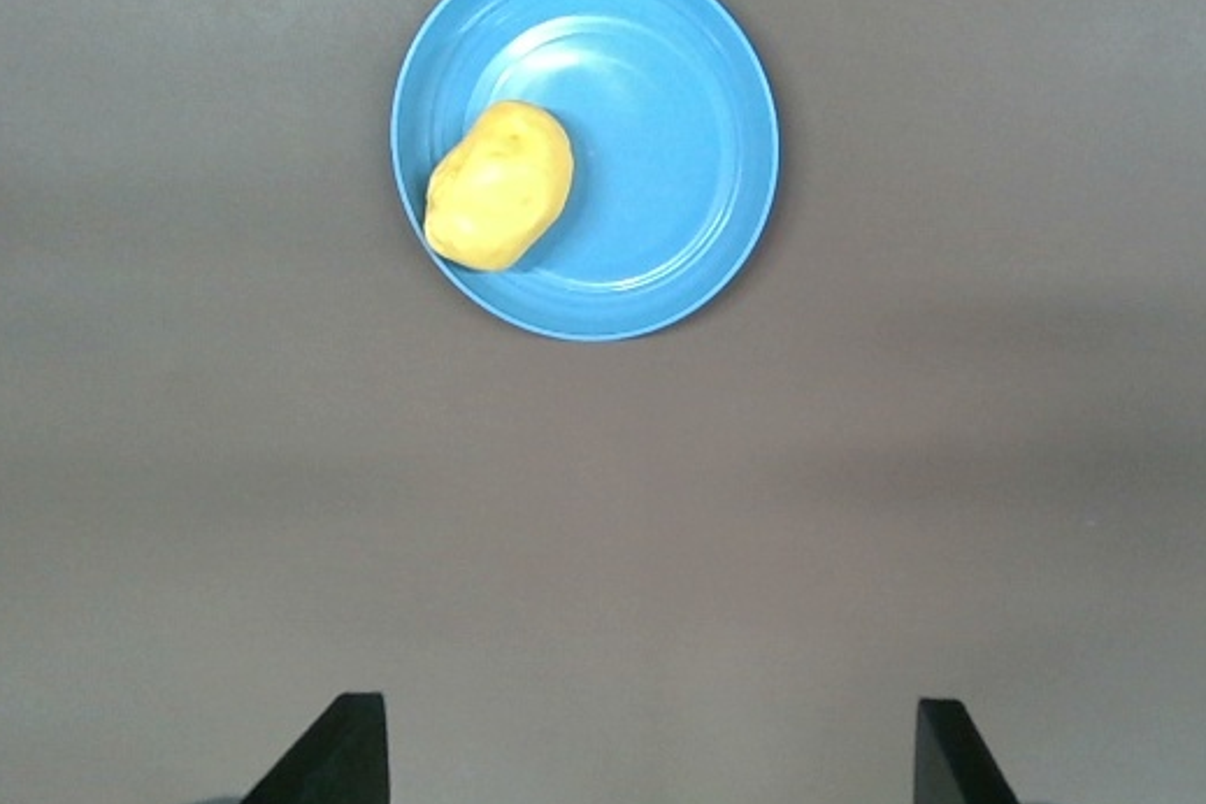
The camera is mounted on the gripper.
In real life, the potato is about 0.090 m long.
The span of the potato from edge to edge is 0.060 m.
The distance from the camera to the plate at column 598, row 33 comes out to 0.465 m.
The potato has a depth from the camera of 0.444 m.
